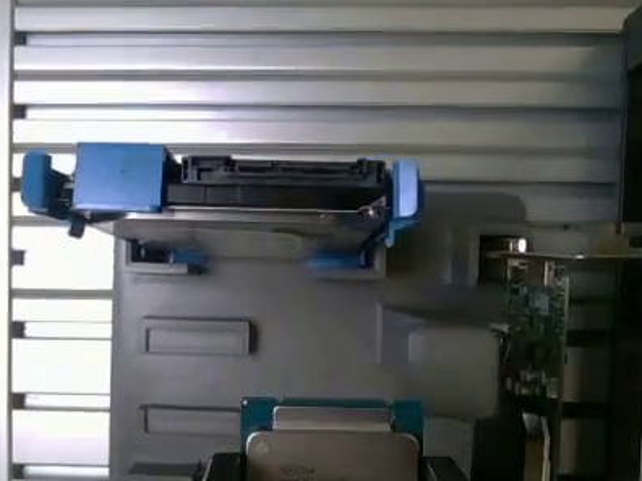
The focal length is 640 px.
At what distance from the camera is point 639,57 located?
0.327 metres

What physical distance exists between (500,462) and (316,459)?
6.90 inches

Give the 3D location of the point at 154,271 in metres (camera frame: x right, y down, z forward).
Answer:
(-0.082, 0.015, 0.309)

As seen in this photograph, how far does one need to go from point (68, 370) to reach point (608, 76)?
13.04 inches

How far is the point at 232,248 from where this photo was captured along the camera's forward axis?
1.009 ft

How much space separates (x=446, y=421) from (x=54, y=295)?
0.223 metres

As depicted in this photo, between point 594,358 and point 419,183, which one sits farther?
point 594,358

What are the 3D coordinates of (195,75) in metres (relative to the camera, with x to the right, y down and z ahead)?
(-0.068, -0.089, 0.350)

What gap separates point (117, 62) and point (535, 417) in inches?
10.88

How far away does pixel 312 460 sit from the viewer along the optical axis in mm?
134

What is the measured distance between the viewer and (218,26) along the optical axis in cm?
35.2

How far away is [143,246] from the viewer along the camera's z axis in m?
0.302

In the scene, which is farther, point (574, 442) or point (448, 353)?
point (574, 442)

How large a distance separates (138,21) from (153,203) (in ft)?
0.675

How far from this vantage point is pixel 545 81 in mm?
354

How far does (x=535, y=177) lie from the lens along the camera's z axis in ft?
1.154

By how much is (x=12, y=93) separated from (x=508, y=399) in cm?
30.2

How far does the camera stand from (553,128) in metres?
0.353

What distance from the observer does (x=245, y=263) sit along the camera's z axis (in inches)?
13.29

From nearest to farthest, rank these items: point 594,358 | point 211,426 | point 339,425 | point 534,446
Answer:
point 339,425, point 534,446, point 211,426, point 594,358

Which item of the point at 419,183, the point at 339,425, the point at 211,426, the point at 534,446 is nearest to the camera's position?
the point at 339,425

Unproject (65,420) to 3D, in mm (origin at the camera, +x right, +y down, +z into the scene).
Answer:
(-141, 99, 336)

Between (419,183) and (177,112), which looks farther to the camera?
(177,112)
